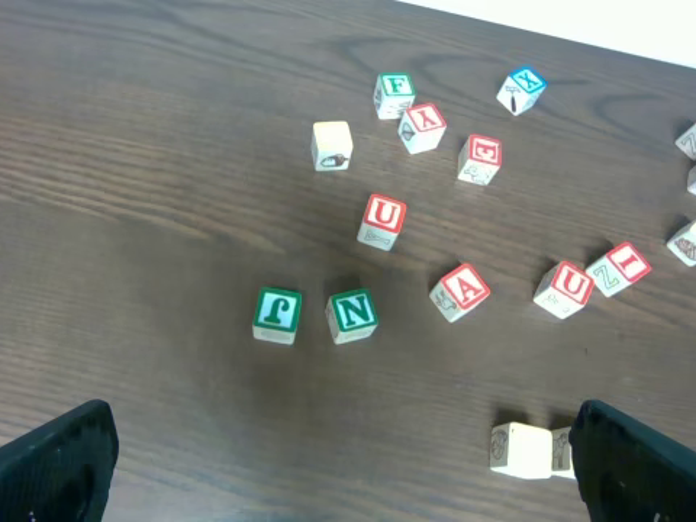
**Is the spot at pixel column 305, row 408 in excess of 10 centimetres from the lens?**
Yes.

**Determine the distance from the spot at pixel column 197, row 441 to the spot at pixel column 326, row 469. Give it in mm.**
89 millimetres.

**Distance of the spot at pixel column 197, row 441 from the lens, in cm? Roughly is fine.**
31 centimetres.

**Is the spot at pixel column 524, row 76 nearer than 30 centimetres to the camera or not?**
No.

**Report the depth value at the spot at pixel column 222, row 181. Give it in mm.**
403 millimetres.

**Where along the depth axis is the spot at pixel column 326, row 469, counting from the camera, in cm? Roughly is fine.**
32 centimetres.

